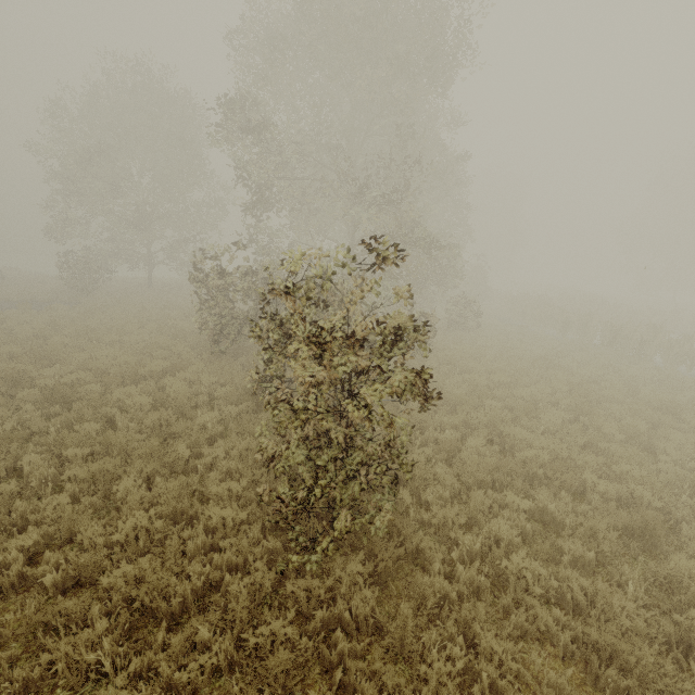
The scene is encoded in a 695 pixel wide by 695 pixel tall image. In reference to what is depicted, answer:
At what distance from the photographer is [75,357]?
39.3ft

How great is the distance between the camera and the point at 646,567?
17.6ft

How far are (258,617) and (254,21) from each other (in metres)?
23.1

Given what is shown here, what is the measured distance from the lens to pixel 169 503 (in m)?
5.34

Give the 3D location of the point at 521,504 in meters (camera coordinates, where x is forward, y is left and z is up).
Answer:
(6.15, -3.09, -2.78)

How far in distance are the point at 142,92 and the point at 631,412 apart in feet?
103

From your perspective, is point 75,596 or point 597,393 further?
point 597,393

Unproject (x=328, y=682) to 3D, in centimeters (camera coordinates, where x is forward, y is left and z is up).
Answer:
(368, 20, -355)

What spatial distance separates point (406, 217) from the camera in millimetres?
15062

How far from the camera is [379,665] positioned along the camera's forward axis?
135 inches

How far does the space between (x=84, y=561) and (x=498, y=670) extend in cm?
511

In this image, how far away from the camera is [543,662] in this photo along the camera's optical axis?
399 centimetres

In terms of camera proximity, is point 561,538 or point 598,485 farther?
point 598,485

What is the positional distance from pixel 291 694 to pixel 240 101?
59.7 ft

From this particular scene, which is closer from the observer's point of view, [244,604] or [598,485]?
[244,604]

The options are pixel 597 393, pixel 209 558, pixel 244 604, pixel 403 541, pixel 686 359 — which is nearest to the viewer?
pixel 244 604

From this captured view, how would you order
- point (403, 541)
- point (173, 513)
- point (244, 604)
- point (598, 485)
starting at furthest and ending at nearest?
point (598, 485) → point (173, 513) → point (403, 541) → point (244, 604)

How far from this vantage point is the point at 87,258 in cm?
2505

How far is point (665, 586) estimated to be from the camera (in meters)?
4.64

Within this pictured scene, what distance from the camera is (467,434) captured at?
8.85 meters

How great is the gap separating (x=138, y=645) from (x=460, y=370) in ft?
38.9

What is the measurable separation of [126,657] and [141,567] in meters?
0.82
